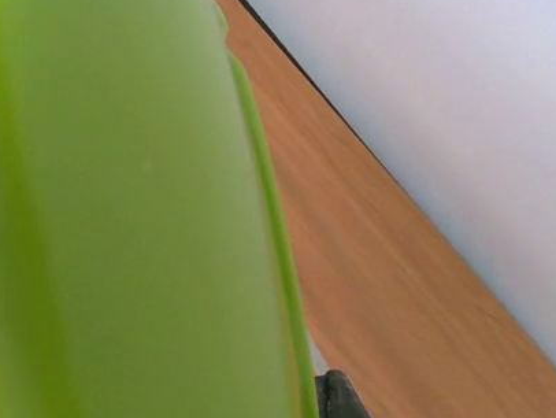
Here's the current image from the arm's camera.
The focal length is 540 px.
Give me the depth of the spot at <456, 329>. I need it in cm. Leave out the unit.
42.8
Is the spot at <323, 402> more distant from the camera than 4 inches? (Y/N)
N
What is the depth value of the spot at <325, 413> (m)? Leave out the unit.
0.073
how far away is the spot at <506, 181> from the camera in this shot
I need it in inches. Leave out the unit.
16.1
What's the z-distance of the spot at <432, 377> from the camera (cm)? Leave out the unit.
40.0
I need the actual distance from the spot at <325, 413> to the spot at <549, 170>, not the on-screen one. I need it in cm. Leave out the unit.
36.3
